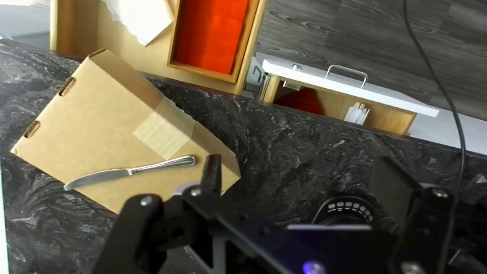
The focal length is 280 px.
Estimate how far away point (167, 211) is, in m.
0.110
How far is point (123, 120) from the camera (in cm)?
45.2
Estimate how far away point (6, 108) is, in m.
0.502
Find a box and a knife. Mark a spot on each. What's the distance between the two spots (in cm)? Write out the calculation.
Box: pixel (109, 126), depth ≈ 45.3 cm
Knife: pixel (112, 174), depth ≈ 48.7 cm
Difference across the image ≈ 8.4 cm
Depth difference = 48.7 − 45.3 = 3.4 cm
Distance = √(difference across the image² + depth difference²) = √(8.4² + 3.4²) = 9.1 cm
